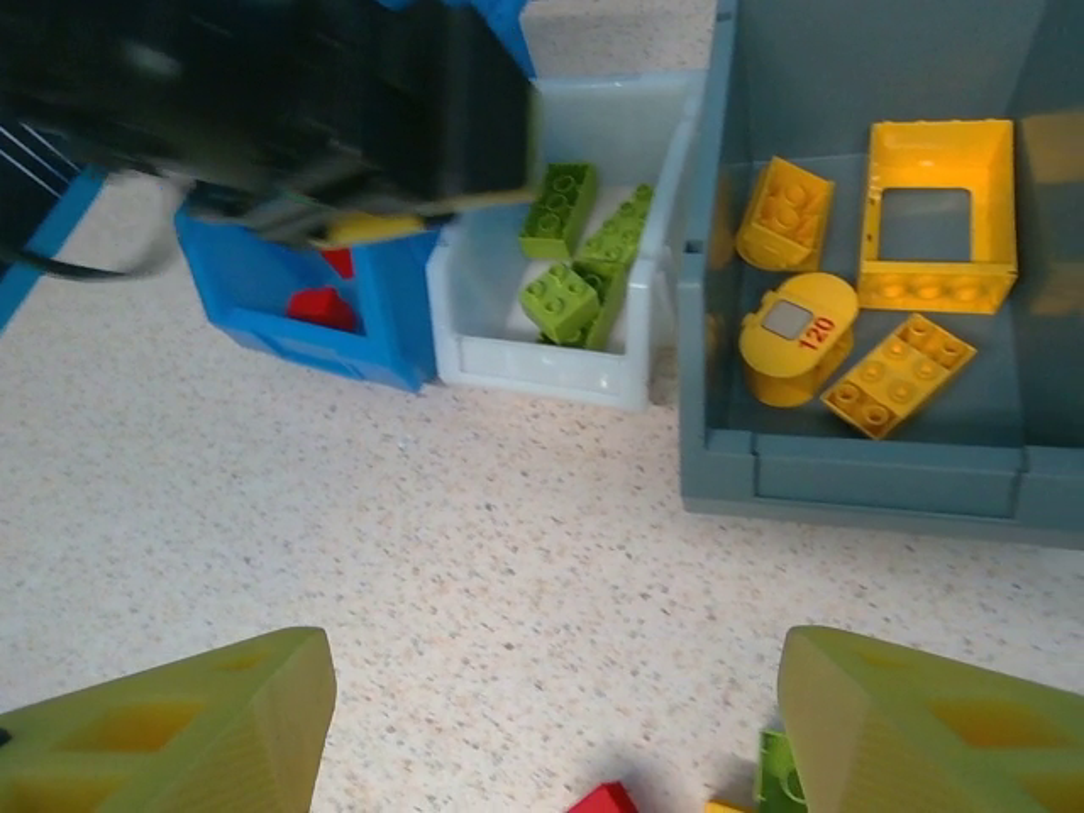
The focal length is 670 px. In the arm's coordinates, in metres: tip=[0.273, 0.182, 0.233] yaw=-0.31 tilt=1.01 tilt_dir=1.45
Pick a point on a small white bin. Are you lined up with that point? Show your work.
Small white bin: at (630, 126)
Where the gripper would land if lowered vertically: (706, 745)
Gap right in the image ≈ 0.003 m
Gap up in the image ≈ 0.326 m
Image right, in the arm's axes = (cos(yaw), sin(yaw)) = (cos(-0.31), sin(-0.31)) = (0.952, -0.305)
Image up, in the arm's axes = (-sin(yaw), cos(yaw)) = (0.305, 0.952)
Move = gap right × image right + gap up × image up = 0.003 × (0.952, -0.305) + 0.326 × (0.305, 0.952) = (0.102, 0.309) m
Target = tip + move = (0.273, 0.182) + (0.102, 0.309) = (0.375, 0.491) m
Distance to move = √(0.102² + 0.309²) = 0.325 m
Lined up (within 0.02 m)? 0.325 ≥ 0.02, so no
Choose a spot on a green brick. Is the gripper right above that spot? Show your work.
Green brick: at (559, 215)
Where the gripper would land if lowered vertically: (706, 745)
Gap right in the image ≈ -0.050 m
Gap up in the image ≈ 0.295 m
Image right, in the arm's axes = (cos(yaw), sin(yaw)) = (cos(-0.31), sin(-0.31)) = (0.952, -0.305)
Image up, in the arm's axes = (-sin(yaw), cos(yaw)) = (0.305, 0.952)
Move = gap right × image right + gap up × image up = -0.050 × (0.952, -0.305) + 0.295 × (0.305, 0.952) = (0.042, 0.296) m
Target = tip + move = (0.273, 0.182) + (0.042, 0.296) = (0.315, 0.478) m
Distance to move = √(0.042² + 0.296²) = 0.299 m
Lined up (within 0.02 m)? 0.299 ≥ 0.02, so no
